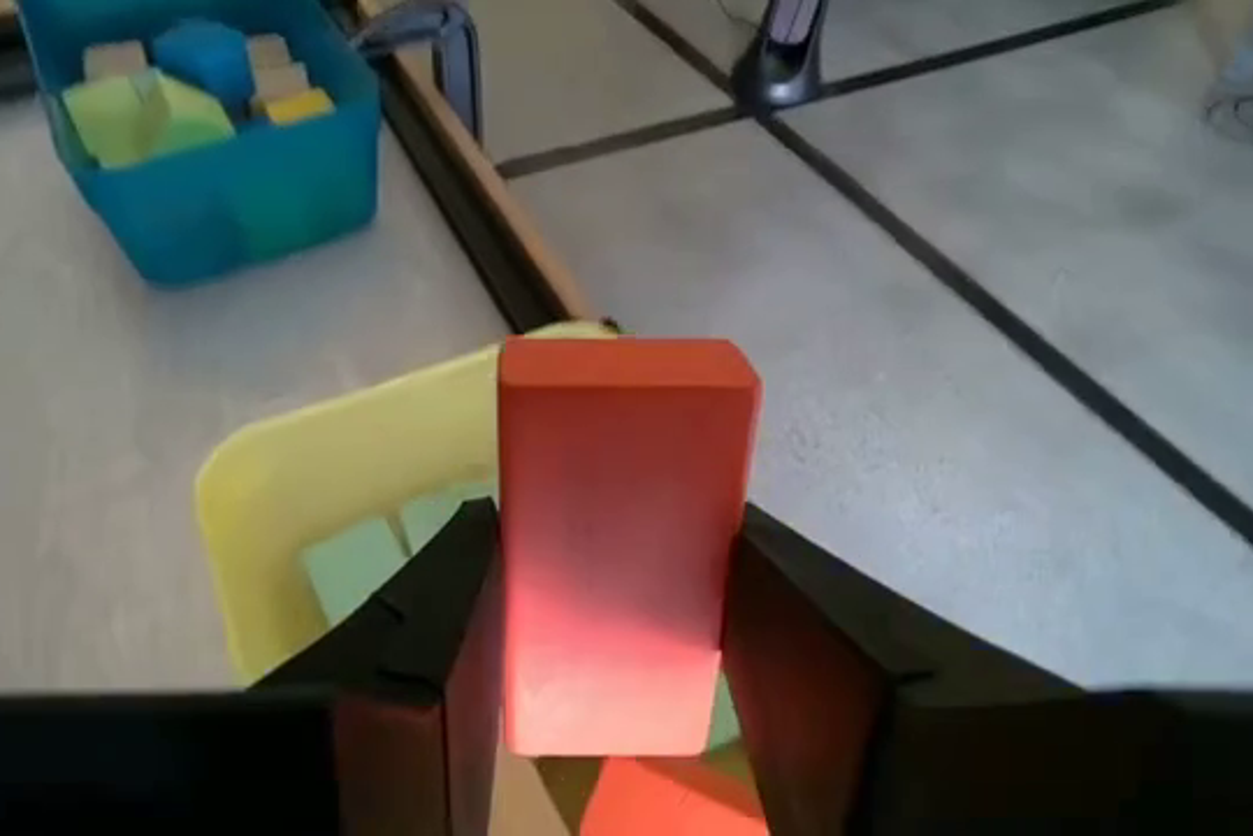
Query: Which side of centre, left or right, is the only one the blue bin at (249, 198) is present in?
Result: Left.
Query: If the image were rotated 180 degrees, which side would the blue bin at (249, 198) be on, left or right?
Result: Right.
